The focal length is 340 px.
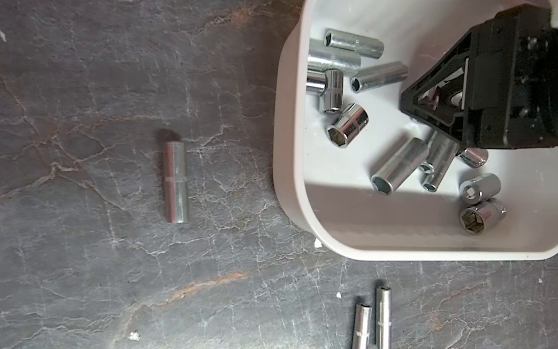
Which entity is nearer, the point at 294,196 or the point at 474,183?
the point at 294,196

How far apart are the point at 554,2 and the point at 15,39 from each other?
0.972 feet

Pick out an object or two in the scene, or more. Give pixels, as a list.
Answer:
- storage box (425, 247)

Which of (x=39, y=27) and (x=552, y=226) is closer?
(x=39, y=27)

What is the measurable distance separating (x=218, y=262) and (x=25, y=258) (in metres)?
0.116

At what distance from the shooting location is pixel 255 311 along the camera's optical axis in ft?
0.774

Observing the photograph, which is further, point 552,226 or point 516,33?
point 552,226

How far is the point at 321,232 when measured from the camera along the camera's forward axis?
186mm

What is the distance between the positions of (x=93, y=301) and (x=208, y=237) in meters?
0.081

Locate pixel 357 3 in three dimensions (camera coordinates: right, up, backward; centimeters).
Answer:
(5.0, 10.2, -23.9)

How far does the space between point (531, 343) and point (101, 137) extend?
43.2 centimetres

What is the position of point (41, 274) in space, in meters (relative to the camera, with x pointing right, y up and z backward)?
(-0.142, -0.056, -0.186)

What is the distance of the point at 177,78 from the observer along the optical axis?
226mm

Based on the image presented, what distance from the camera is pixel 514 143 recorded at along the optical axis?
20.3cm

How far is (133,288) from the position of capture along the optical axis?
20.5cm

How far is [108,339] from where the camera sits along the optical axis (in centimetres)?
19.7

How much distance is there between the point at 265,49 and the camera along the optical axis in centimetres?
25.1

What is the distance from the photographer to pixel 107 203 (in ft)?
0.667
